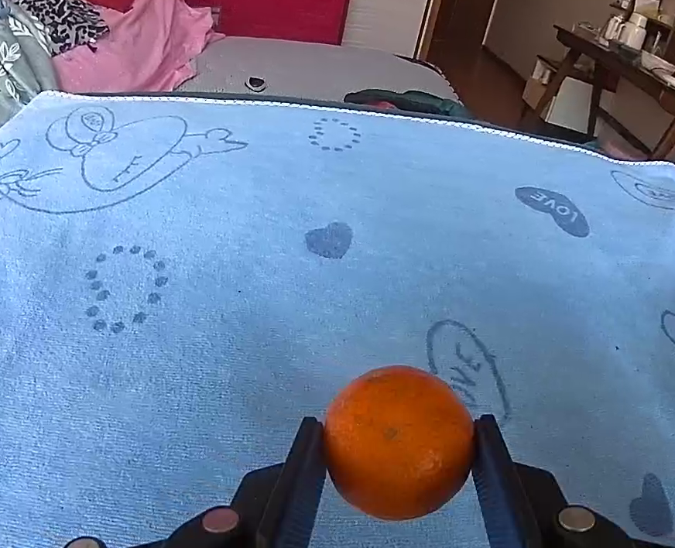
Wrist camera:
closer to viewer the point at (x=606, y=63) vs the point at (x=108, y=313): point at (x=108, y=313)
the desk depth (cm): 164
